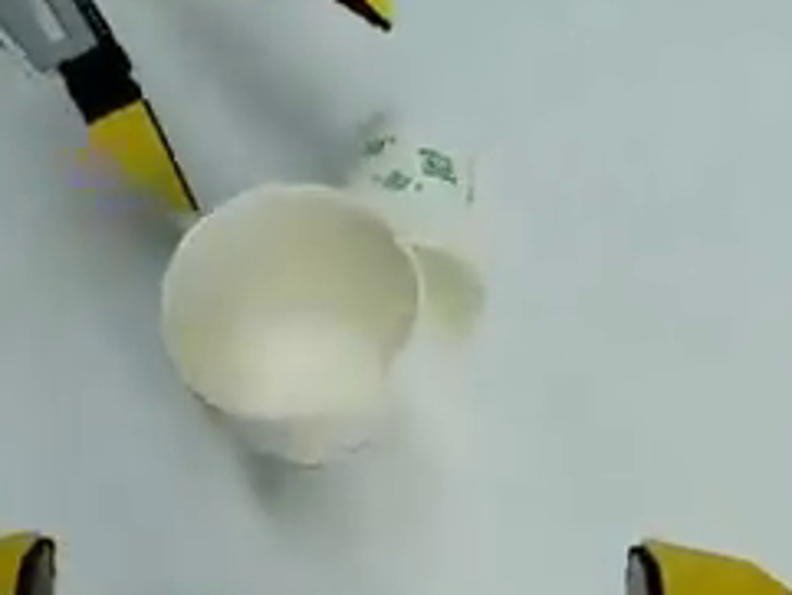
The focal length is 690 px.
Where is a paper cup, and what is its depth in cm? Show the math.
Location: (290, 284)
Edge pixels: (164, 277), (399, 353)
Size in the image = √((399 − 164)² + (353 − 277)²) = 247 px
True size ≈ 7.3 cm
Distance from the camera = focal length × true size ÷ size in the image = 690 × 7.3 ÷ 247 = 20.4 cm
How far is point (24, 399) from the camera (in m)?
0.288
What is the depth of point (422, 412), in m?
0.280
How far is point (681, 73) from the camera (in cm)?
38.3
